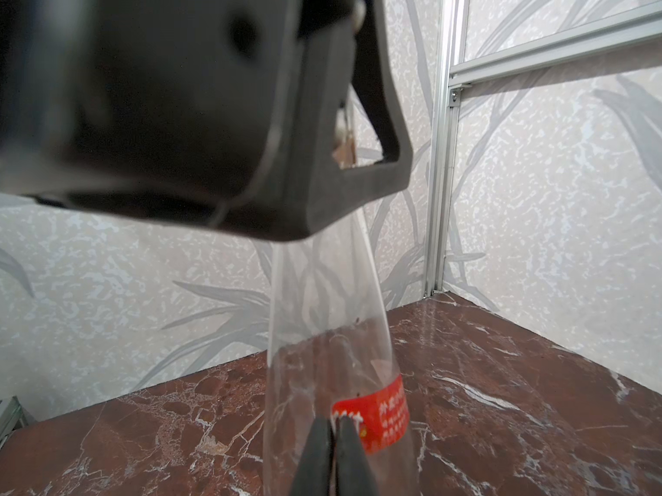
**Question:** Where does the red label sit laterally compared with the fingertips?
**Answer:** 18 millimetres right

**Question:** how far forward along the gripper's pointing direction is the red label relative to the finger tips
1) 28 millimetres 2) 14 millimetres
**Answer:** 2

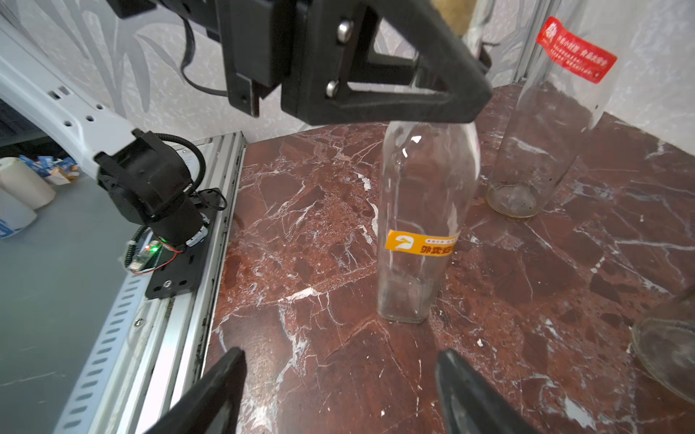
**Question:** Where does the bottle at (570, 83) sit laterally compared with the fingertips?
1) 208 millimetres left 2) 208 millimetres right
**Answer:** 2

**Question:** how far forward along the gripper's pointing direction is the bottle at (570, 83) relative to the finger tips
1) 105 millimetres 2) 188 millimetres
**Answer:** 2

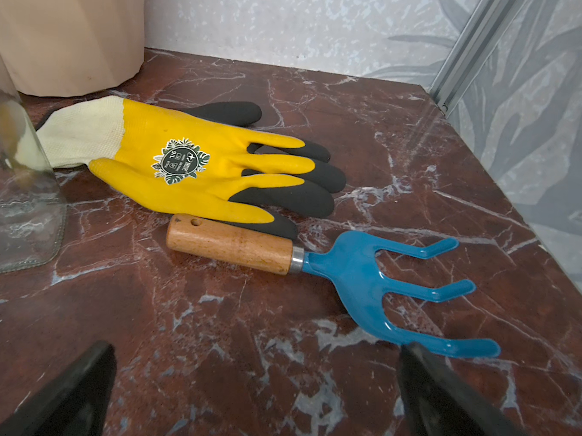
**Question:** Where does the glove sit laterally compared with the fingertips?
1) 61 millimetres left 2) 61 millimetres right
**Answer:** 1

**Question:** how far forward along the gripper's pointing direction is the glove relative to the finger tips
1) 327 millimetres 2) 150 millimetres
**Answer:** 2

